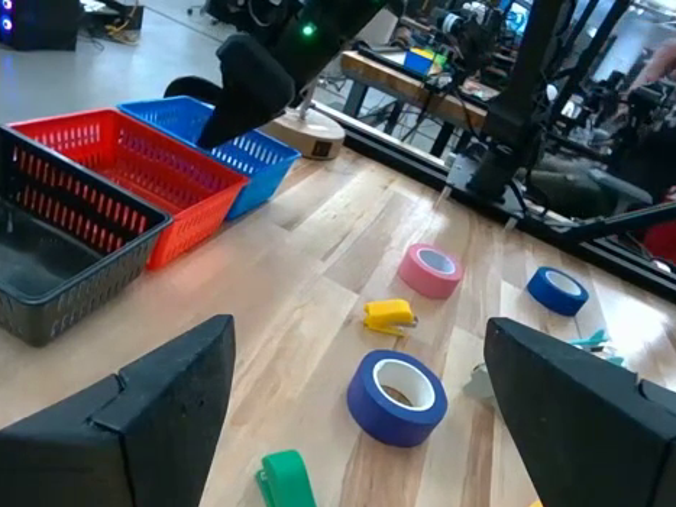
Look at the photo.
compared to the black basket at <16, 231>, the pink tape roll at <430, 273> is more to the right in this shot.
The vertical direction in the picture that takes the blue tape roll at <398, 425> to the black basket at <16, 231> is up.
Horizontally in the image, the black basket at <16, 231> is, relative to the blue tape roll at <398, 425>, to the left.
the pink tape roll at <430, 273> is the destination; in depth from the camera, the blue tape roll at <398, 425> goes farther
Vertical direction of the blue tape roll at <398, 425> from the pink tape roll at <430, 273> in the frame: down
